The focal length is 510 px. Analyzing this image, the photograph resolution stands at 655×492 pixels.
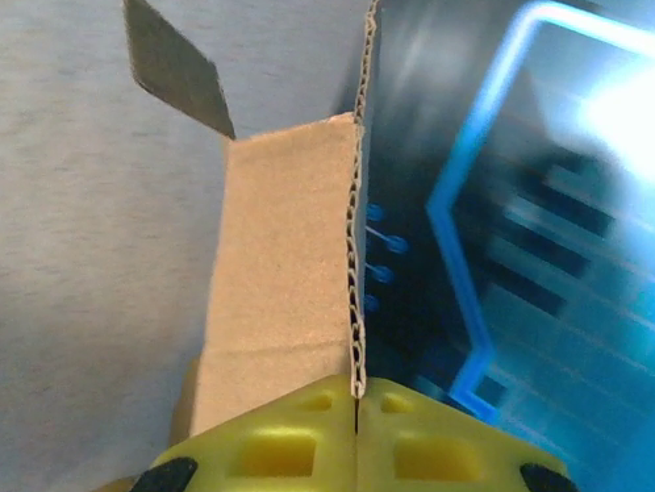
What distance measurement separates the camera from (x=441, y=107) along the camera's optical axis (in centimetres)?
49.2

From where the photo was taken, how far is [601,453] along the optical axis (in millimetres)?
474

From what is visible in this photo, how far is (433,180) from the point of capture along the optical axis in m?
0.508

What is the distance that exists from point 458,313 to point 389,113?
0.216 meters

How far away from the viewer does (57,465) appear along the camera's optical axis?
0.464 m

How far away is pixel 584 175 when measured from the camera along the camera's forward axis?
44.1 centimetres

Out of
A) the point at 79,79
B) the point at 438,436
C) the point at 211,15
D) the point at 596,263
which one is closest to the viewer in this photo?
the point at 438,436

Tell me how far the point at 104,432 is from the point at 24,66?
36.1cm

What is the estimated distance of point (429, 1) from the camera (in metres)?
0.481

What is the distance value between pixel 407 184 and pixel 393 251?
7.3 centimetres

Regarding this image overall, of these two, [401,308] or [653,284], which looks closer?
[653,284]

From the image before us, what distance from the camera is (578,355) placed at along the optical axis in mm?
469

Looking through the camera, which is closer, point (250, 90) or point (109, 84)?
point (109, 84)

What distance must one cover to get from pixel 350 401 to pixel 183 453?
0.026m

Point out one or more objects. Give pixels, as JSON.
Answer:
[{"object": "paper box", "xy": [278, 259]}]

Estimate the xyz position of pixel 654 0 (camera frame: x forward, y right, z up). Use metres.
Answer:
(0.393, 0.267, 0.200)

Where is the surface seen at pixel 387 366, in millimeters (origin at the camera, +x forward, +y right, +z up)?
(567, 66, -131)

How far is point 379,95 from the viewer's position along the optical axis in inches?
20.48
